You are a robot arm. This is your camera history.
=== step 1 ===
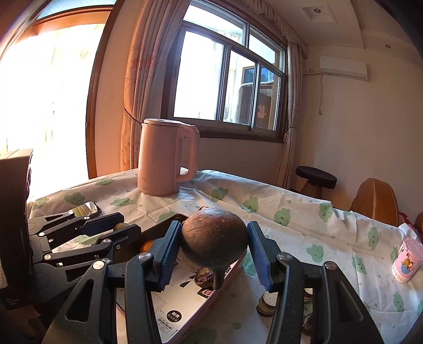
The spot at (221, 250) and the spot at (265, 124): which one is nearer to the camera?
The spot at (221, 250) is nearer the lens.
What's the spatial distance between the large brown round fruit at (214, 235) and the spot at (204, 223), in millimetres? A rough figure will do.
Best guess: 10 millimeters.
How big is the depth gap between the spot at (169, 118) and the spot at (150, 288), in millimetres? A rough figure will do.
The spot at (169, 118) is farther by 1112 millimeters.
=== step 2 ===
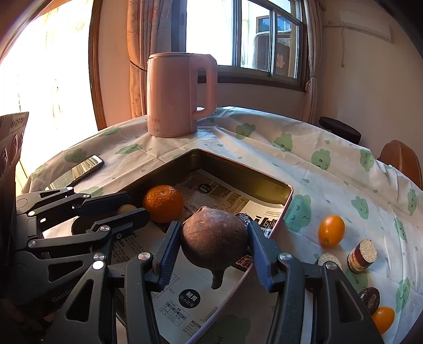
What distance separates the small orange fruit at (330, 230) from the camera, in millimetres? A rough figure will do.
Close to 141 millimeters.
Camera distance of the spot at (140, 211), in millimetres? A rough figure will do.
Around 126 millimeters.
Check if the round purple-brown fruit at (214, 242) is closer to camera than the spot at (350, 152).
Yes.
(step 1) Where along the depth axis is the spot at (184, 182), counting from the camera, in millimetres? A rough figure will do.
Its depth is about 544 millimeters.
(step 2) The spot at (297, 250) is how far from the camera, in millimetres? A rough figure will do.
Roughly 151 millimeters.
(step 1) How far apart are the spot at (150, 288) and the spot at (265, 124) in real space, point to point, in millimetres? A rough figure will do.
That's roughly 2303 millimeters.
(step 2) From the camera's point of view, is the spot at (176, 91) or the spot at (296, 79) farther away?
The more distant is the spot at (296, 79).
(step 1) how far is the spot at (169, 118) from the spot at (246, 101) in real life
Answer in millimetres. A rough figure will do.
Roughly 1008 millimeters.
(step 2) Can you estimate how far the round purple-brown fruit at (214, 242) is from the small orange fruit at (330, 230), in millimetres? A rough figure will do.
Close to 140 millimeters.
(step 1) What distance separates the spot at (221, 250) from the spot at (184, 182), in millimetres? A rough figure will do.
approx 464 millimeters
